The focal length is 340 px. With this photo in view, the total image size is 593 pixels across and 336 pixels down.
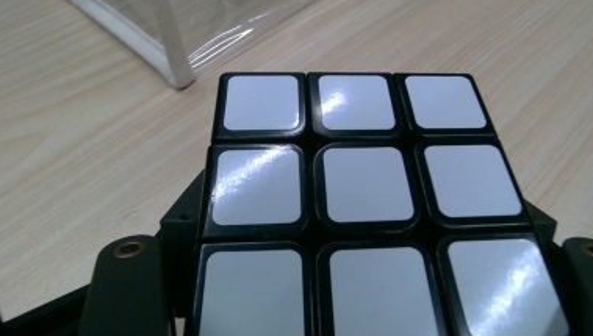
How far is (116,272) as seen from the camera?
0.215 ft

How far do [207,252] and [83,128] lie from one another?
4.86 inches

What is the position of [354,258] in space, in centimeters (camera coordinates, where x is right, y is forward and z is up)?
(1.0, 6.0, -1.6)

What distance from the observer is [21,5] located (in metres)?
0.199

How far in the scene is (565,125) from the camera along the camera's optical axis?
0.148 m

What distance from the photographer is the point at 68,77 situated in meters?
0.169

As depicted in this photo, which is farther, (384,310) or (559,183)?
(559,183)

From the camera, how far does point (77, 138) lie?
15.0 centimetres

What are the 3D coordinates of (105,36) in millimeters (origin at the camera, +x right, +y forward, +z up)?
(-101, 184, 70)

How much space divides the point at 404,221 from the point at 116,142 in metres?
0.131

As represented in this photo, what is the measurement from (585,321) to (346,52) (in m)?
0.150

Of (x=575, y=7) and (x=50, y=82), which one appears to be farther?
(x=575, y=7)

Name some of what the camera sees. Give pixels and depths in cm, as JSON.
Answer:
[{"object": "bag", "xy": [172, 27], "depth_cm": 14.2}, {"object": "cube", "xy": [362, 199], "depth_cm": 6.6}]

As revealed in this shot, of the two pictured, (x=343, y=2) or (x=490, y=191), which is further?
(x=343, y=2)

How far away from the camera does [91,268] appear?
0.399 ft

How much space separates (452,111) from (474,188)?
1.9 centimetres

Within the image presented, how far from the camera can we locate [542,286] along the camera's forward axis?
0.058 metres

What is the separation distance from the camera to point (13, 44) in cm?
18.2
